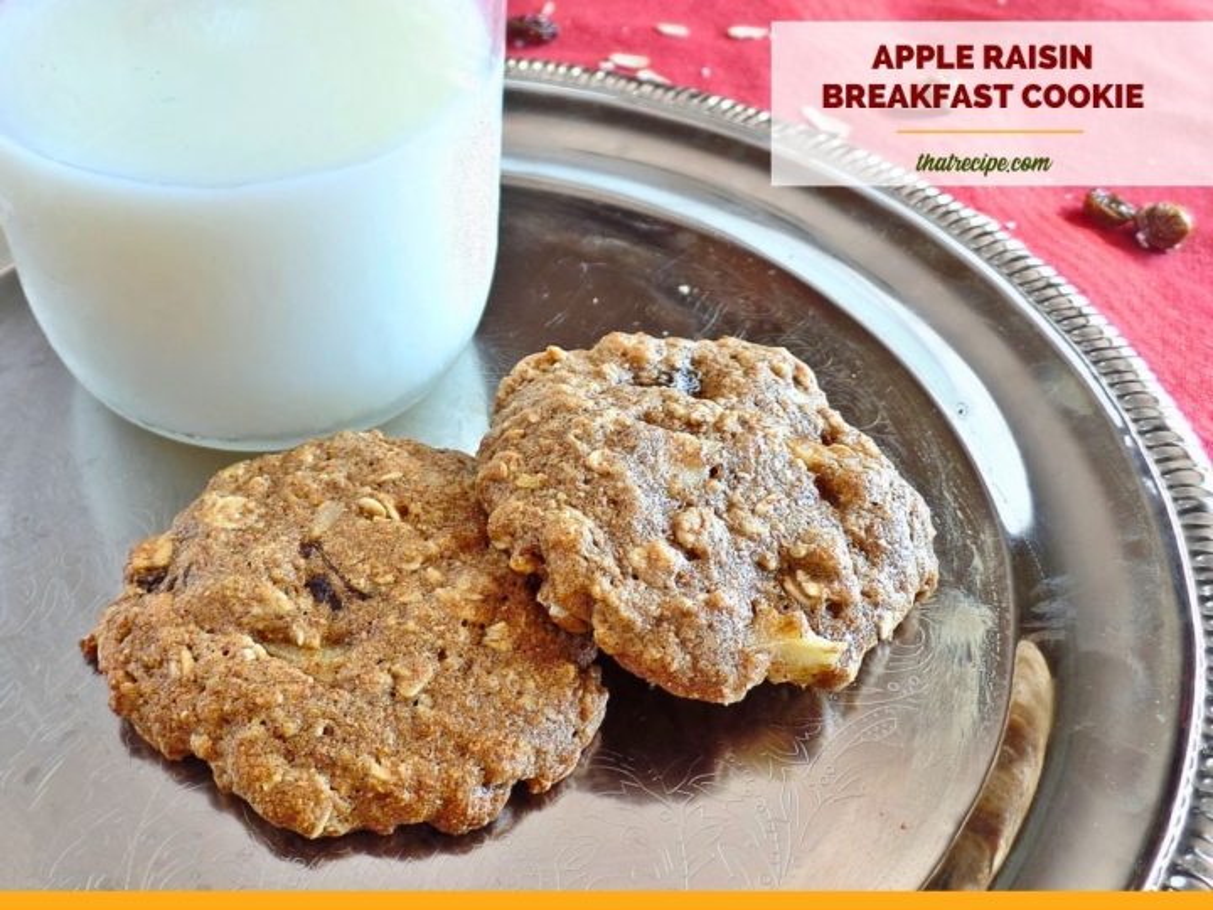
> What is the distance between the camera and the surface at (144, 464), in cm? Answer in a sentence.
The surface at (144, 464) sits 37.3 centimeters from the camera.
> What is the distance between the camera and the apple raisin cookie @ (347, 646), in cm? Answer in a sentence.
The apple raisin cookie @ (347, 646) sits 31.5 centimeters from the camera.
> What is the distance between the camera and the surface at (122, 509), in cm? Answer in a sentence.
The surface at (122, 509) sits 36.6 centimeters from the camera.
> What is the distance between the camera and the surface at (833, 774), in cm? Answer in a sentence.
The surface at (833, 774) sits 32.8 centimeters from the camera.
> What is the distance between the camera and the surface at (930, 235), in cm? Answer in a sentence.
The surface at (930, 235) sits 41.9 centimeters from the camera.
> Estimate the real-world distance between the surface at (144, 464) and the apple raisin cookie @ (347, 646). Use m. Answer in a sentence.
In the real scene, the surface at (144, 464) and the apple raisin cookie @ (347, 646) are separated by 0.077 meters, point to point.
